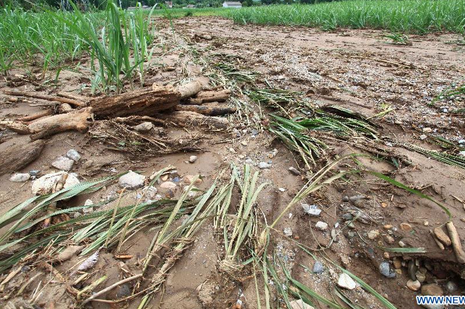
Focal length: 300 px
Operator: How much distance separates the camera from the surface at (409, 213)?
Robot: about 1.24m
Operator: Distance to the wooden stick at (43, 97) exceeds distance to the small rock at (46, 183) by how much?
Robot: about 0.54m
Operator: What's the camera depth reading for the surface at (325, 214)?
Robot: about 1.35m
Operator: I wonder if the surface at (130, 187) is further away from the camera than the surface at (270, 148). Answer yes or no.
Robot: no
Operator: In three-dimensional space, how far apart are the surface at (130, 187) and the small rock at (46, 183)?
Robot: about 0.35m
